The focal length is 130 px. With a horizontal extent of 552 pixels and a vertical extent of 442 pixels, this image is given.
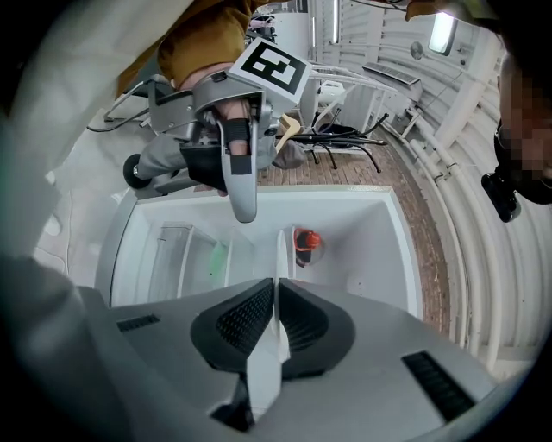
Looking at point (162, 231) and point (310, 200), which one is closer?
point (310, 200)

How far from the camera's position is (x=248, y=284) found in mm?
96

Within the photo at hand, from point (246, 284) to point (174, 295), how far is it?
449 mm

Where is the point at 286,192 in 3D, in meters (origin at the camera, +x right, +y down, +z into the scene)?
(0.023, -0.062, 0.289)

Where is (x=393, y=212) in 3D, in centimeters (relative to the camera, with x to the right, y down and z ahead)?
(27.1, -1.5, 24.1)

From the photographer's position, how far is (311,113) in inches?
33.25

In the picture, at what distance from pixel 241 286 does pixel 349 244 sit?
46.6 cm

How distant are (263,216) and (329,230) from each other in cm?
25.6

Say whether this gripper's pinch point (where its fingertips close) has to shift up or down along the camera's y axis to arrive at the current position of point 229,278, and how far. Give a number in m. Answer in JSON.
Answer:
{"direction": "down", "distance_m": 0.127}

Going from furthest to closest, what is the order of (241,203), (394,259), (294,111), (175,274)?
(294,111), (175,274), (394,259), (241,203)

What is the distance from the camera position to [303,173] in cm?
104.1

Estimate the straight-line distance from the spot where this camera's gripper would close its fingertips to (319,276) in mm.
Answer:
570

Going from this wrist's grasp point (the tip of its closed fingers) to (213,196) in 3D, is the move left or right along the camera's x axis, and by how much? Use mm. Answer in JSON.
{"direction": "left", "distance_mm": 150}

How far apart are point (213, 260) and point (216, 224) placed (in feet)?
0.727

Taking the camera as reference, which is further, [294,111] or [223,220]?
[294,111]

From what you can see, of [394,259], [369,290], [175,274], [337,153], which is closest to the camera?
[394,259]

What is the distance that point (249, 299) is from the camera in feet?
0.239

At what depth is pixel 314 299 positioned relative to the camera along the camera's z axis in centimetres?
6.8

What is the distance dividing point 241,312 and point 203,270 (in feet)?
1.867

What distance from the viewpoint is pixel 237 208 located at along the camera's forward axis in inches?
5.00

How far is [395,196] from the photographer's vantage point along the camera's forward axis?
10.15 inches

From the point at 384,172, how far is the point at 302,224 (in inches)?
46.81

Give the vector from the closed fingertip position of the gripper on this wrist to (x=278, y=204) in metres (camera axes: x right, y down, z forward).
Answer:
(0.011, -0.089, 0.196)

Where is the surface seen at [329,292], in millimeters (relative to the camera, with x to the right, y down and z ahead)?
(35, 49, 77)

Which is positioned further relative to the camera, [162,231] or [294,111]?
[294,111]

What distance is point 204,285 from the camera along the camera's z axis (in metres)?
0.518

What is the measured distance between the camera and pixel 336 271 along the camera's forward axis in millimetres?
551
